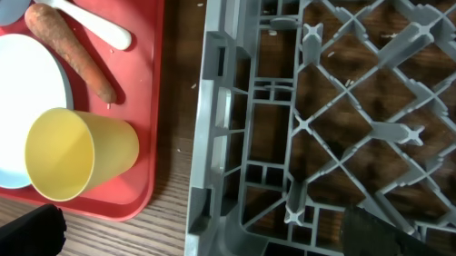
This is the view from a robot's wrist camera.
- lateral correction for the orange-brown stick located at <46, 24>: Left
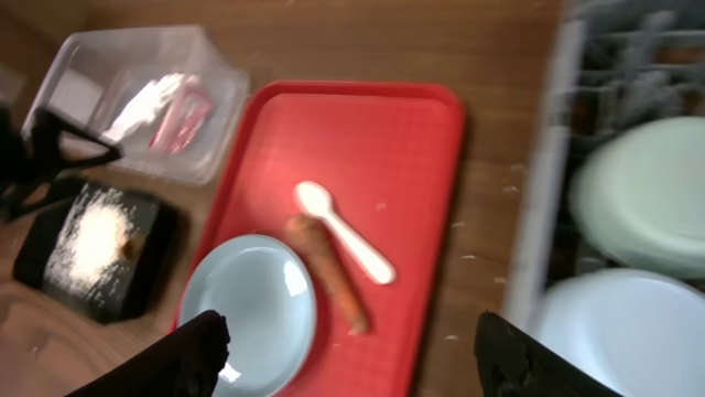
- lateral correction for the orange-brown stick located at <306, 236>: Left
